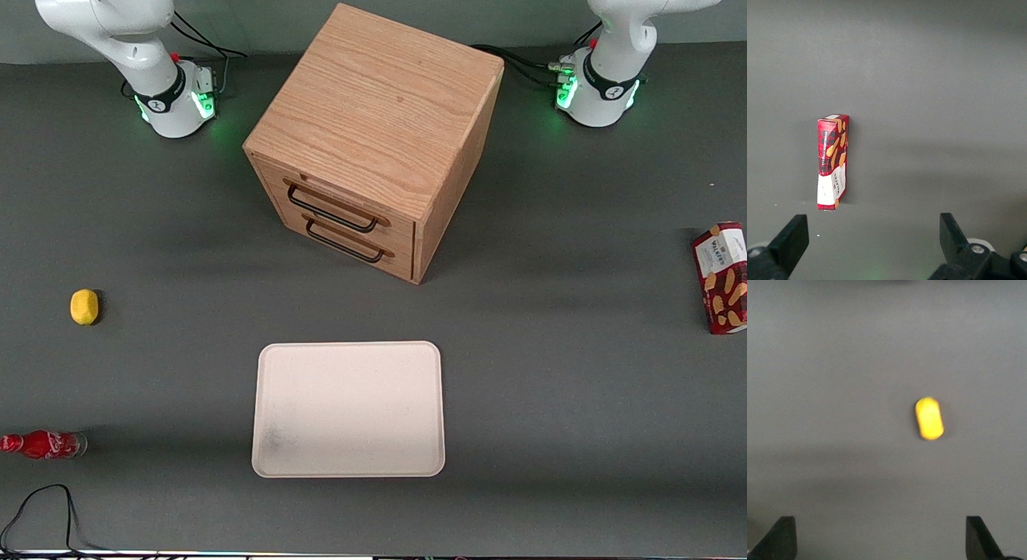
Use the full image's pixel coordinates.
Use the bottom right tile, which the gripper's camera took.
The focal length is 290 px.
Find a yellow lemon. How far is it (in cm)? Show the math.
Pixel: (930, 418)
Endpoints: (924, 397), (933, 440)
Size in pixels = sqrt((933 - 924)**2 + (440 - 397)**2) = 44 px
Actual size ~ 8.3 cm
Distance from the camera = focal length * actual size / size in pixels = 290 * 8.3 / 44 = 54.7 cm
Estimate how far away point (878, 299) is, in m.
0.533
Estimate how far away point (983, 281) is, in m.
0.526
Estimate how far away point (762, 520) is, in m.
0.625
